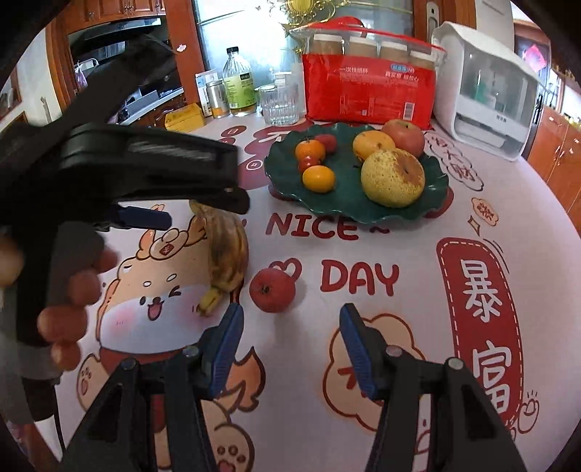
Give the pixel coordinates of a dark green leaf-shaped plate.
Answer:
(349, 207)

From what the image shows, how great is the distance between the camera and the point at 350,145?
12.24 inches

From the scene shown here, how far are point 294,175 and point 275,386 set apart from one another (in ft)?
0.750

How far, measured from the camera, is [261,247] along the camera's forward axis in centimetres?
21.2

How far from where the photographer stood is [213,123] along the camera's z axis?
49.1cm

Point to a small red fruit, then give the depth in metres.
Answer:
(272, 291), 0.153 metres

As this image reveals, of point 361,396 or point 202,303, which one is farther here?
point 202,303

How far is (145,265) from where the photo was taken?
0.212 metres

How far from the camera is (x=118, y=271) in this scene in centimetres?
21.1

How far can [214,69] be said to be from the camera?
46.5cm

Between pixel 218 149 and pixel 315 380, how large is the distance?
15.3 cm

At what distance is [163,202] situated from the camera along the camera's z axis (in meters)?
0.282

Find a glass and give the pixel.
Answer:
(280,105)

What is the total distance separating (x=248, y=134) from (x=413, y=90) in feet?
1.175

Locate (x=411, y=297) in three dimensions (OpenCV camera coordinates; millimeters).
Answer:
(102, 41, 165)

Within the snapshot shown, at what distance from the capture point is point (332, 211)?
195mm

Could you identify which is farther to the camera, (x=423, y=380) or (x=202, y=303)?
(x=202, y=303)

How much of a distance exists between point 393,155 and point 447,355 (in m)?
0.187

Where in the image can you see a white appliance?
[483,91]

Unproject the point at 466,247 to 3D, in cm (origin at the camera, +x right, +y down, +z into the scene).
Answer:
(19.3, -0.3, 18.9)

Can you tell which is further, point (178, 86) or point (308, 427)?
point (178, 86)
